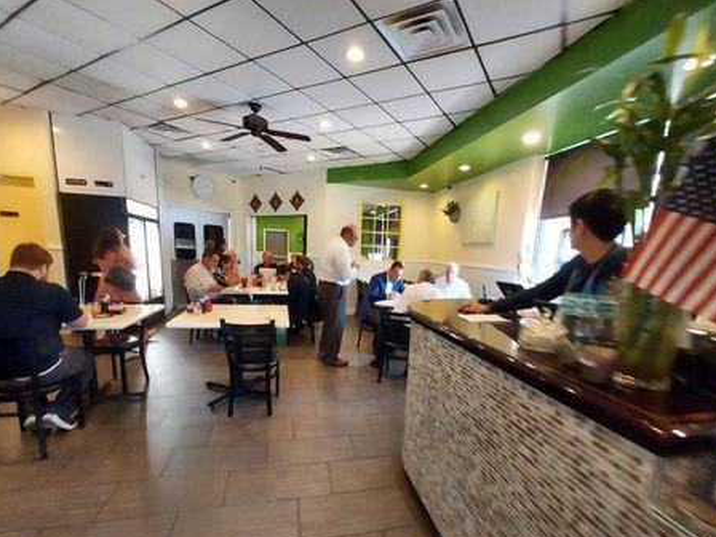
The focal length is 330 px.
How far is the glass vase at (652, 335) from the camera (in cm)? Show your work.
Edges: (646, 291), (646, 388)
True span ≈ 23.3 cm
Span in pixels = 388 - 291 = 97 px
Depth = focal length * true span / span in pixels = 330 * 23.3 / 97 = 79.3 cm
